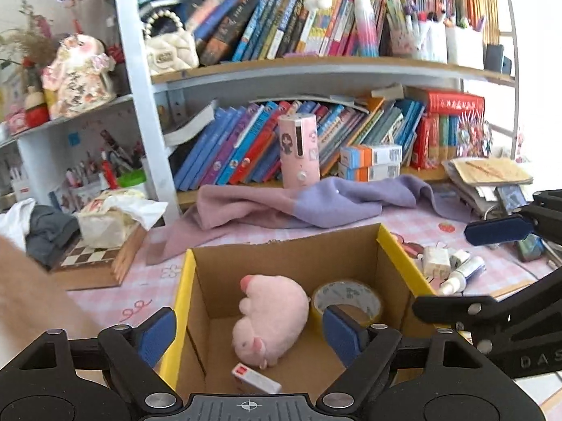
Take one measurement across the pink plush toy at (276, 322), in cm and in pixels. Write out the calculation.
True span ≈ 7.0 cm
Opposite edges: (241, 317), (303, 327)
Span in pixels = √((303 − 241)² + (327 − 317)²) = 63 px
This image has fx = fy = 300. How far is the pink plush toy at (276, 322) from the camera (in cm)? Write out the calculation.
Depth = focal length × true span / span in pixels = 300 × 7.0 / 63 = 33.3 cm
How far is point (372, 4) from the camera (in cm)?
49.1
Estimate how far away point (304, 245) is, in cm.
35.1
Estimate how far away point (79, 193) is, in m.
0.769
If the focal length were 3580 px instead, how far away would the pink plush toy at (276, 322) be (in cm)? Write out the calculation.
Depth = focal length × true span / span in pixels = 3580 × 7.0 / 63 = 397.8 cm
